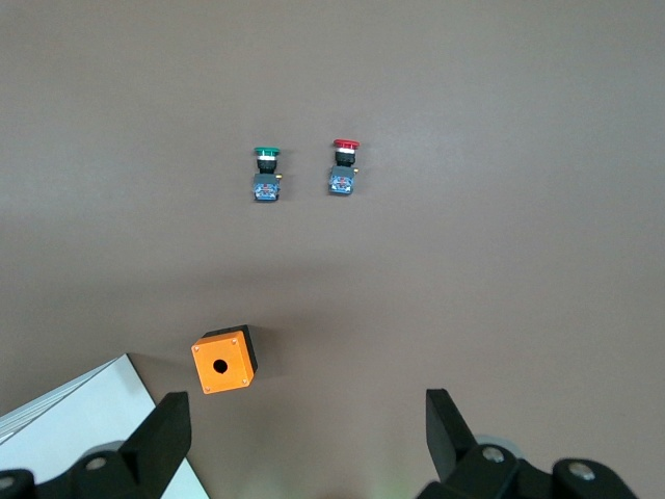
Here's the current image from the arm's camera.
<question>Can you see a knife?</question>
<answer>no</answer>
<question>Camera distance of the orange box?</question>
<answer>Roughly 60.8 cm.</answer>
<question>Length of the straight line joining the point at x=318, y=38 and the point at x=439, y=43?</question>
<answer>My estimate is 17.7 cm.</answer>
